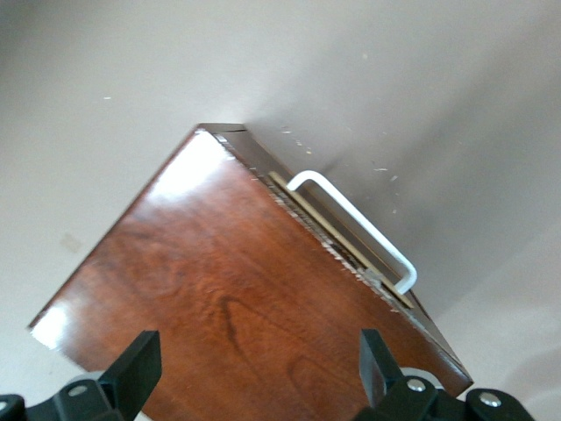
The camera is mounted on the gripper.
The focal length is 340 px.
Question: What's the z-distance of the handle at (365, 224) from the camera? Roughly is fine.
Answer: 337 millimetres.

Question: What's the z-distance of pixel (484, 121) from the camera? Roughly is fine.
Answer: 454 millimetres.

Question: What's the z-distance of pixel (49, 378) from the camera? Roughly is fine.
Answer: 591 millimetres.

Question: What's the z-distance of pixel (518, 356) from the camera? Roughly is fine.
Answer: 538 millimetres.

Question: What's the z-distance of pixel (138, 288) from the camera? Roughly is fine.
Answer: 305 millimetres.

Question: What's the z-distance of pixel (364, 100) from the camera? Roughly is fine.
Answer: 455 millimetres.

